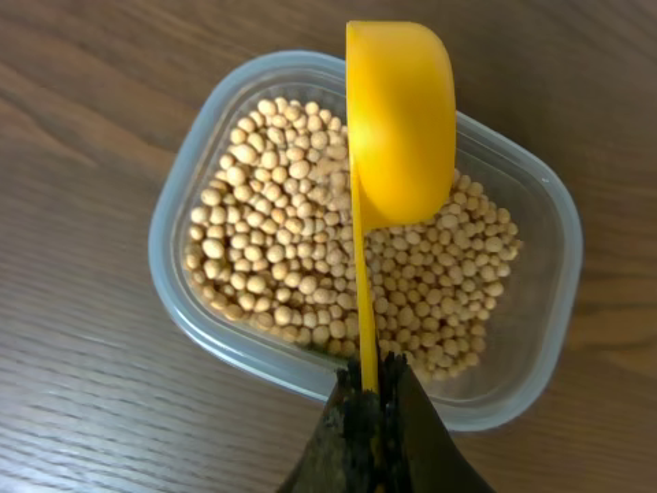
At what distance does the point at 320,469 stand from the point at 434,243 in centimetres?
15.0

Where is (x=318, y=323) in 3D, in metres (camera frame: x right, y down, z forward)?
(-0.004, 0.030, 0.176)

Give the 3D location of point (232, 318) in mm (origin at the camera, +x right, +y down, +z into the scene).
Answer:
(-34, 25, 159)

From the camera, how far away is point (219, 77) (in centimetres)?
23.4

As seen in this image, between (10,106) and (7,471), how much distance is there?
0.16m

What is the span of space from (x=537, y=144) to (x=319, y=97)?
15.7 centimetres

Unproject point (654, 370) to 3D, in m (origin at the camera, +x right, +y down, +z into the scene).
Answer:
(0.205, 0.078, 0.263)

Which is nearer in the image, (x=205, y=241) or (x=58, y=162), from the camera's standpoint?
(x=205, y=241)

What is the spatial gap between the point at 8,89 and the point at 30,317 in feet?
0.35

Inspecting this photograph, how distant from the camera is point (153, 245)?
0.15 meters

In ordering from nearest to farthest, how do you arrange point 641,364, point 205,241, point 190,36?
point 205,241, point 190,36, point 641,364

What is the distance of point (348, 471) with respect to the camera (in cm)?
6.4

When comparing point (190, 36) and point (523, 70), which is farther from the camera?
point (523, 70)

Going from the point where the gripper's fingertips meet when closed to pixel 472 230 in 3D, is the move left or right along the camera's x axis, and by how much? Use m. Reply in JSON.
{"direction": "right", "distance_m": 0.059}

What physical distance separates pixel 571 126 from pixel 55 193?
11.45 inches

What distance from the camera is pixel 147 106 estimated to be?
0.23 metres

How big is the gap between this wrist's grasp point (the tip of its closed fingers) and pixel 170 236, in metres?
0.09

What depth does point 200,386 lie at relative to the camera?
0.713 ft

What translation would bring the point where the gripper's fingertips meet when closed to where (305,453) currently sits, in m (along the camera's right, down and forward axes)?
(-0.011, -0.003, -0.027)

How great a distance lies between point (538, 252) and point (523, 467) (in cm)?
13.3

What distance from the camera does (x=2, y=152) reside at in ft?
0.70

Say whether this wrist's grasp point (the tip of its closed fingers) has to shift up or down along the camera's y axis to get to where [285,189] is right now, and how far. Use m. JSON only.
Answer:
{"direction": "up", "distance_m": 0.057}

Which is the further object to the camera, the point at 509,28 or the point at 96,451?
the point at 509,28

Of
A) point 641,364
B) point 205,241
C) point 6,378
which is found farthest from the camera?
point 641,364

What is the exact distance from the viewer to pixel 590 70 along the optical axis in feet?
0.91

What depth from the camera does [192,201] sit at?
0.16m

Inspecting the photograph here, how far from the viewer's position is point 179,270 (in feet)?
0.51
